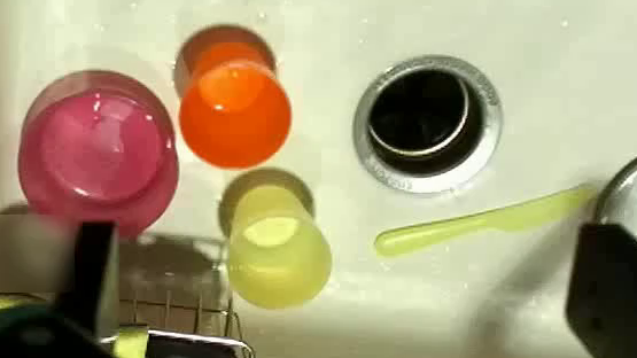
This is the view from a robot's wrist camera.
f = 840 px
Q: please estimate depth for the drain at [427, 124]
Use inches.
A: 27.2 in.
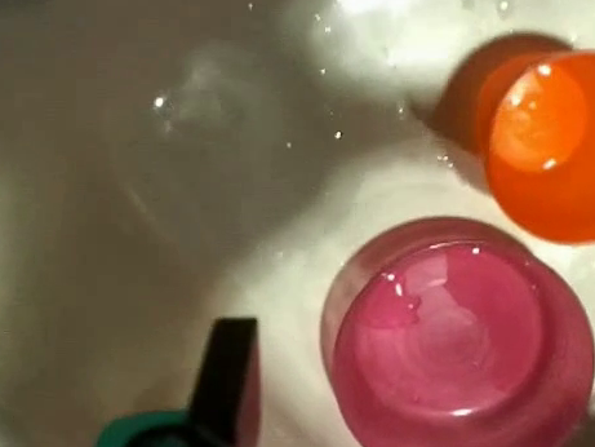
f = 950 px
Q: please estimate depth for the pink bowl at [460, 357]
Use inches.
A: 18.3 in.
